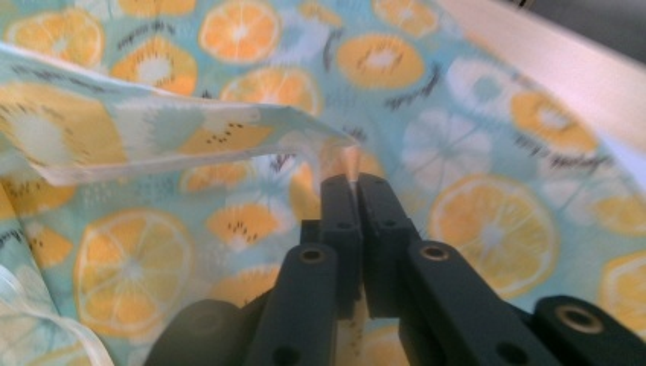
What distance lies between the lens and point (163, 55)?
181mm

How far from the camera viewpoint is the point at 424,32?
195 mm

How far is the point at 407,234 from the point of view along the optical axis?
0.08 metres

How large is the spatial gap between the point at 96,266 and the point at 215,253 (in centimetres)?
4.6

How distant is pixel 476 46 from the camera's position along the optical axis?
7.51 inches

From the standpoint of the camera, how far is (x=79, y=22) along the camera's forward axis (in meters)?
0.19

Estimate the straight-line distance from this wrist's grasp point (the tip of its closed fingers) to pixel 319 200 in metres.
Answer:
0.04

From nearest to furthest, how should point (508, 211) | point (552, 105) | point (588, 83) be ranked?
point (508, 211), point (552, 105), point (588, 83)

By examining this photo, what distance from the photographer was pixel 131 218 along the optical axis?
14.0cm

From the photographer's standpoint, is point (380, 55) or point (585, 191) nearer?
point (585, 191)

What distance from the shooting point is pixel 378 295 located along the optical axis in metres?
0.08

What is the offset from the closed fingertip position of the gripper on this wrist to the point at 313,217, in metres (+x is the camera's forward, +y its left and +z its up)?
(0.032, 0.013, -0.006)

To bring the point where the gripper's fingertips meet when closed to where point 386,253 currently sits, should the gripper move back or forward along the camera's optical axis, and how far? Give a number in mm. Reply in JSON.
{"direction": "back", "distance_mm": 35}

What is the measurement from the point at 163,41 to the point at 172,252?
12.2 cm

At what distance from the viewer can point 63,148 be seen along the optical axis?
0.12 m

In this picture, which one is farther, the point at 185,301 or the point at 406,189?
the point at 406,189

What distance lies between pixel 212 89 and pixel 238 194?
0.06 m

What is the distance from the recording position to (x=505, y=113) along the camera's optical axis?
0.548ft

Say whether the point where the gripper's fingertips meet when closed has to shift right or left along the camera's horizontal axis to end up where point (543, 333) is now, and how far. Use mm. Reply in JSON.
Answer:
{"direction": "right", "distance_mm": 29}

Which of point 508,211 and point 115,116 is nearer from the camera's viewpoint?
point 115,116

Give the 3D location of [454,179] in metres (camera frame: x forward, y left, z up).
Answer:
(0.151, -0.061, 0.002)

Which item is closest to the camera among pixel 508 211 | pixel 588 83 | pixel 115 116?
pixel 115 116

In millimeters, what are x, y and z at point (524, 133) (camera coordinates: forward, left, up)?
(162, -100, 25)

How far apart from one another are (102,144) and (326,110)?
0.10 metres

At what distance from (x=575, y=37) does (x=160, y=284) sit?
307 mm

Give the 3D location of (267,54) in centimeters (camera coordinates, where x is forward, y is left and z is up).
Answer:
(18.6, 3.0, 7.3)

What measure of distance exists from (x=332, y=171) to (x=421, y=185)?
0.162 feet
